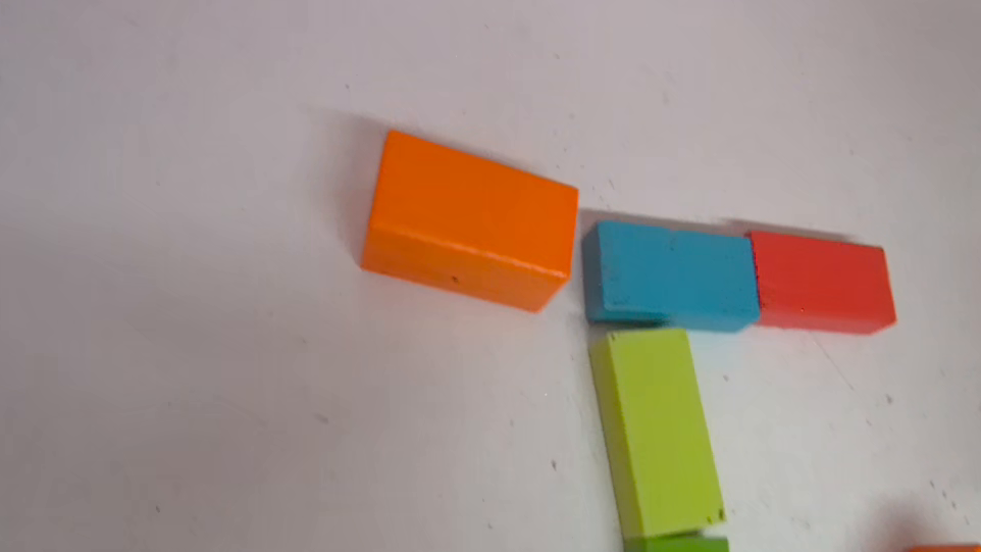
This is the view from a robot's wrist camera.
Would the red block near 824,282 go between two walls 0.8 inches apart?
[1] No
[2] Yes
1
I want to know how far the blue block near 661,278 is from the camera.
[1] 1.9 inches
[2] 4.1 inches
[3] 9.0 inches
3
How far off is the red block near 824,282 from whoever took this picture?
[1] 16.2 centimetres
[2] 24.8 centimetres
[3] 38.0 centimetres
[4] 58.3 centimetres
2
